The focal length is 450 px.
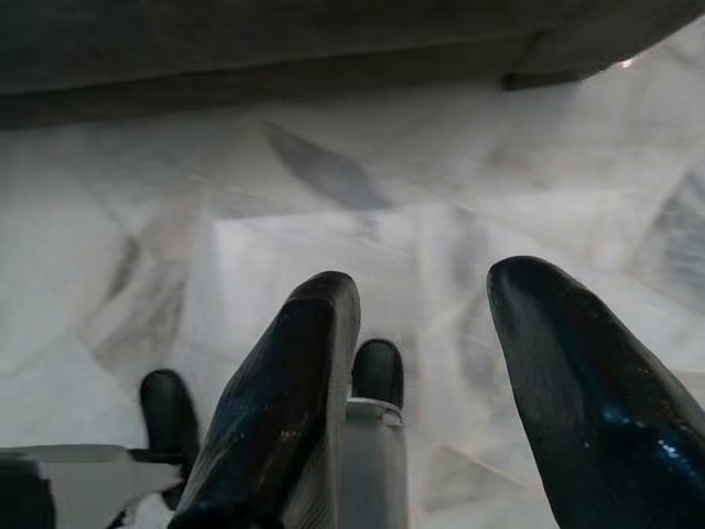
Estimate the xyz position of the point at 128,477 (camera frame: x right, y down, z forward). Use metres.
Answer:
(-0.219, 0.218, 0.431)

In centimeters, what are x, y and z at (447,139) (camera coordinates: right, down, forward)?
(14.7, -17.7, 68.3)

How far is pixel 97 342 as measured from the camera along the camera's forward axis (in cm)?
64.4

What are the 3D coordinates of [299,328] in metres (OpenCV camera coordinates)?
(-0.008, 0.011, 0.068)

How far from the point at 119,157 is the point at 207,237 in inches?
8.82

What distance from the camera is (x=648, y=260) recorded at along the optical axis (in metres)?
0.650

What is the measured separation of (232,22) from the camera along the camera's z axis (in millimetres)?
350

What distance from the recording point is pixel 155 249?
65.6 cm

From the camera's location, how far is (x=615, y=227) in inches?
25.71

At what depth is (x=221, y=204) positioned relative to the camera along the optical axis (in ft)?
2.179

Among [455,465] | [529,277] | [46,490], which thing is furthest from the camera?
[455,465]

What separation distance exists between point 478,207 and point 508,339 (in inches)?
23.36

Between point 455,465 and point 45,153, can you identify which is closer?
point 455,465

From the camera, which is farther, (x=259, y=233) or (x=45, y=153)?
(x=45, y=153)

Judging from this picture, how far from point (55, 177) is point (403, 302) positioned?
0.610 meters

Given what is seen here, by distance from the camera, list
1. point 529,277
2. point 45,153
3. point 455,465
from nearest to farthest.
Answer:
1. point 529,277
2. point 455,465
3. point 45,153

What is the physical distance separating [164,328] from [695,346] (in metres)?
0.772

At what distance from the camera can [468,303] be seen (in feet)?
2.111

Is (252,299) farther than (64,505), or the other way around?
(252,299)

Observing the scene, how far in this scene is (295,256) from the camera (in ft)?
2.126

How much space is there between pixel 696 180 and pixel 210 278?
2.409 feet

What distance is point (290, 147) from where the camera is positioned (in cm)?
67.6

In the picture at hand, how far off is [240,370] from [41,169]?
34.54 inches
